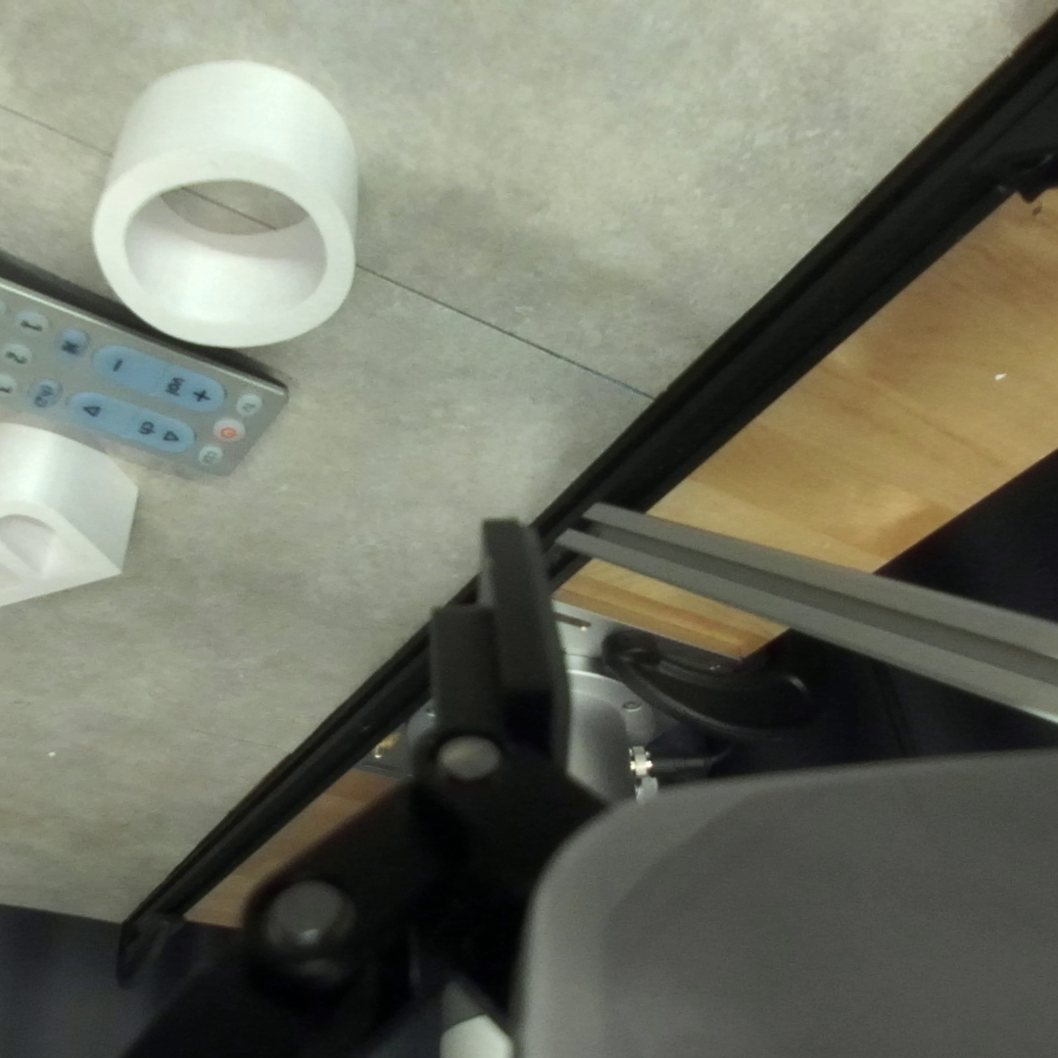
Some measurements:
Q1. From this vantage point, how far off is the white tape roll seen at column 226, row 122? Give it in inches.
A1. 10.0 in or so.

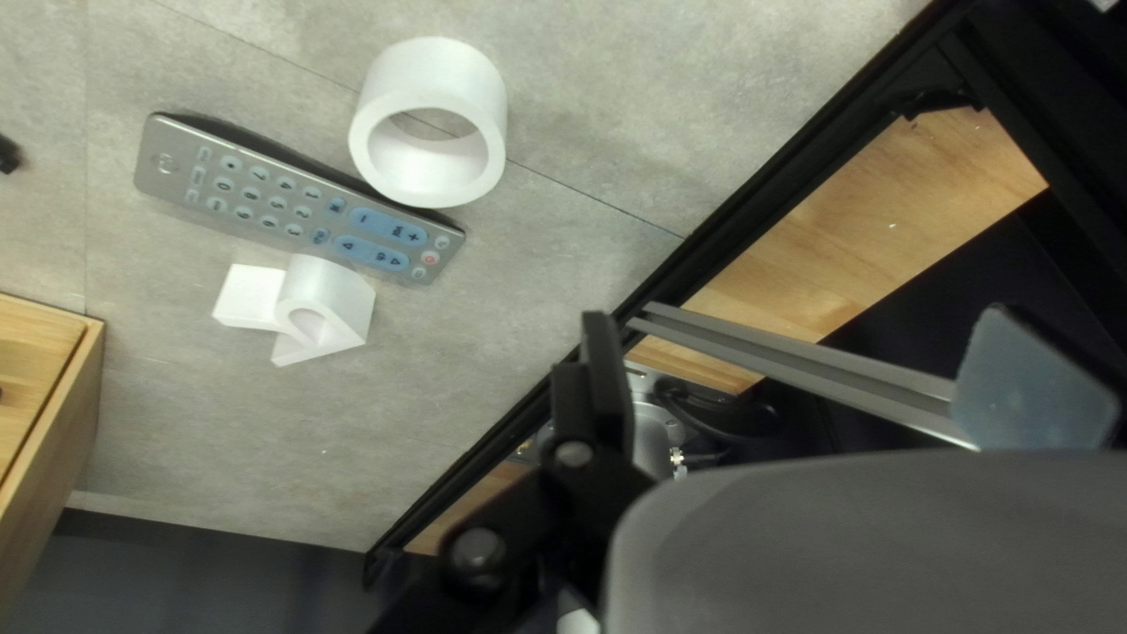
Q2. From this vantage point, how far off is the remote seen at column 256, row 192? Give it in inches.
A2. 11.9 in or so.

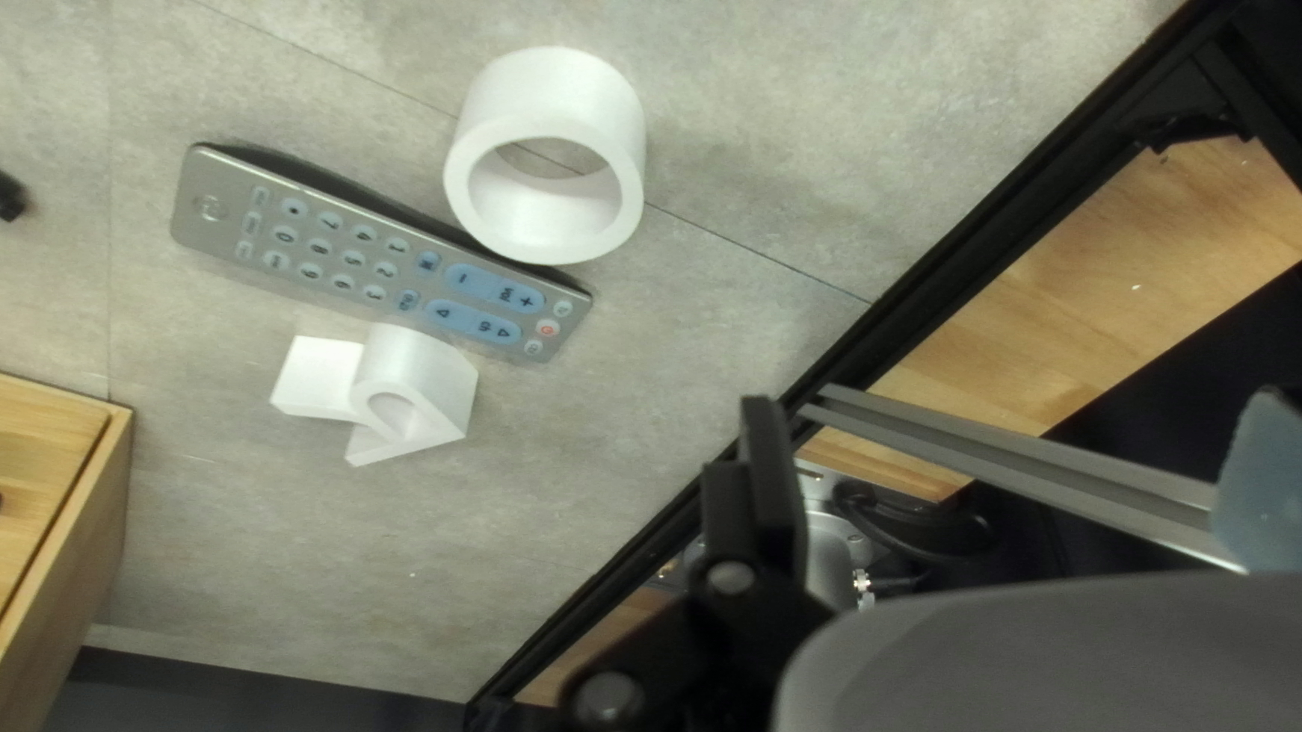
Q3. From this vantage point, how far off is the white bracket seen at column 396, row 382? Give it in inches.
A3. 13.6 in or so.

